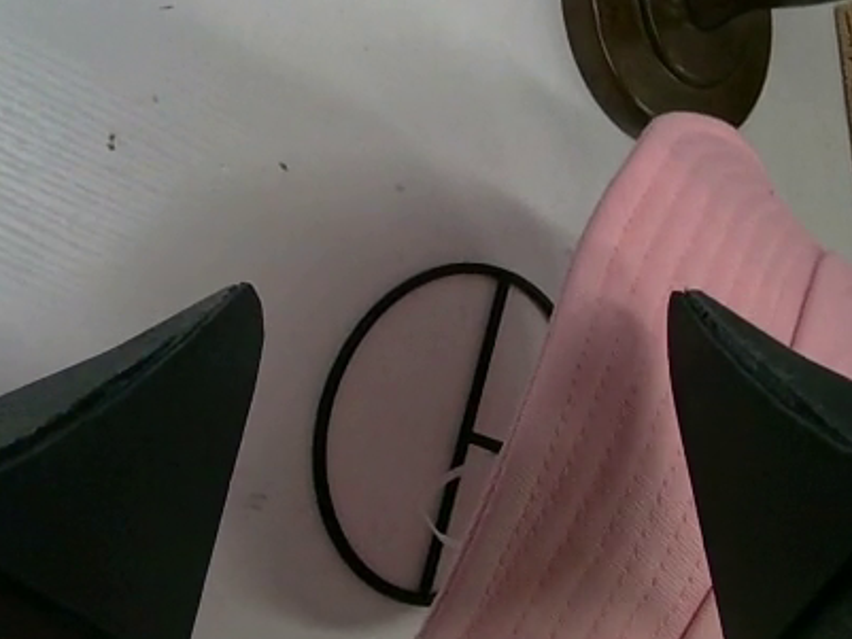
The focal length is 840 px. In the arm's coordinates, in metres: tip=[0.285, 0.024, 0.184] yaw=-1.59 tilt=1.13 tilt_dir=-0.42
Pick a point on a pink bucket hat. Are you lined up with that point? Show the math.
Pink bucket hat: pixel (576, 593)
Going straight down, the gripper lands at: (158, 289)
Gap right in the image ~ 0.026 m
Gap up in the image ~ -0.056 m
Image right, in the arm's axes = (cos(yaw), sin(yaw)) = (cos(-1.59), sin(-1.59)) = (-0.019, -1.000)
Image up, in the arm's axes = (-sin(yaw), cos(yaw)) = (1.000, -0.019)
Move = gap right * image right + gap up * image up = 0.026 * (-0.019, -1.000) + (-0.056) * (1.000, -0.019) = (-0.056, -0.025) m
Goal = tip + move = (0.285, 0.024) + (-0.056, -0.025) = (0.229, -0.001) m
Distance to move = sqrt((-0.056)**2 + (-0.025)**2) = 0.061 m
Lined up (within 0.02 m)? 0.061 >= 0.02, so no
